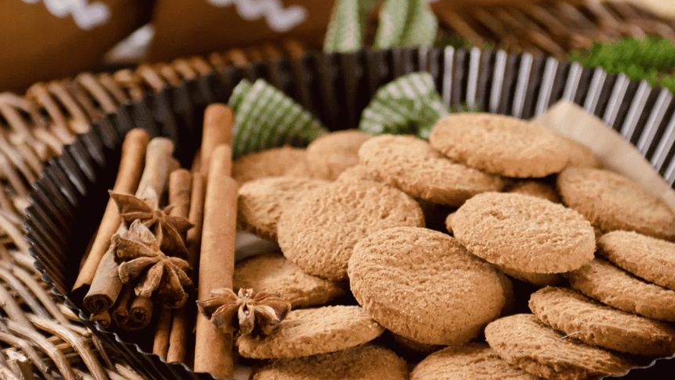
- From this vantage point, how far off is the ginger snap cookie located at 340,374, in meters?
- 0.344 m
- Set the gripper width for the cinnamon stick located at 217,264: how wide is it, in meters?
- 0.011 m
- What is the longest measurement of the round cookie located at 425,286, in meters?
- 0.048 m
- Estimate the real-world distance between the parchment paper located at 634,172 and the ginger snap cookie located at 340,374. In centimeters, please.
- 15.8 cm
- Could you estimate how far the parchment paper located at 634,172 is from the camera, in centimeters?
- 44.7 cm
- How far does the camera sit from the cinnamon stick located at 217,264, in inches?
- 15.0 in
